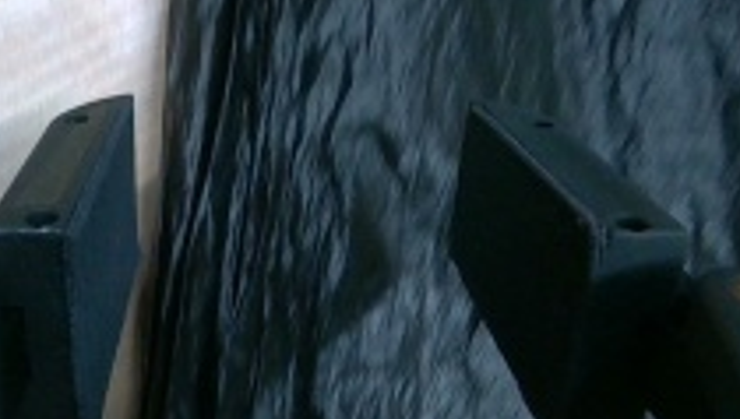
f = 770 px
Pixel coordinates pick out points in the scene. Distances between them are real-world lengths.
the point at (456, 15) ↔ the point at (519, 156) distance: 0.053 m
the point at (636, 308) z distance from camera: 0.079 m
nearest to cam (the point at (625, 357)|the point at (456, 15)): The point at (625, 357)
